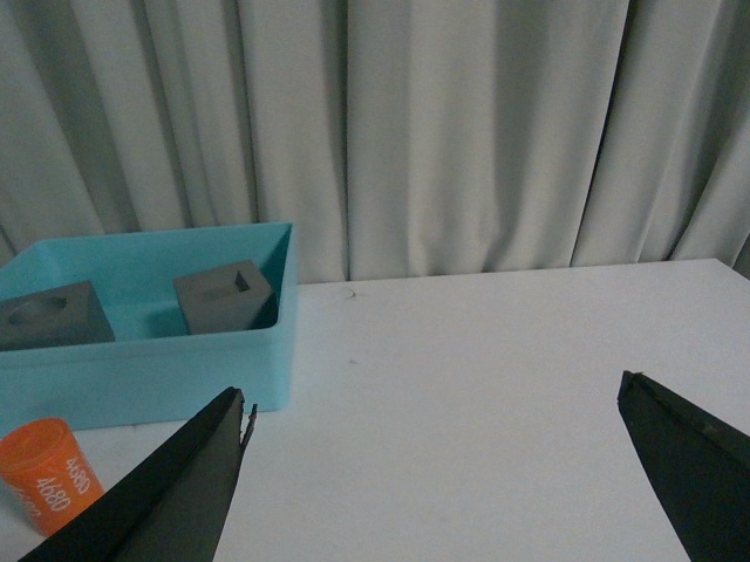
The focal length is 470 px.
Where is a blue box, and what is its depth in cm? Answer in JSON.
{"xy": [68, 386], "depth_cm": 40.6}
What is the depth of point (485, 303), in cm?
60.5
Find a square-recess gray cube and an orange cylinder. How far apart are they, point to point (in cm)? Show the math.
Square-recess gray cube: at (230, 297), depth ≈ 47.0 cm
Orange cylinder: at (45, 468), depth ≈ 31.2 cm
Difference across the image ≈ 13.6 cm
Depth difference = 47.0 - 31.2 = 15.8 cm
Distance = sqrt(difference across the image^2 + depth difference^2) = sqrt(13.6^2 + 15.8^2) = 20.8 cm
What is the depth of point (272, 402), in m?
0.44
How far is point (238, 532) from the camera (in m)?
0.35
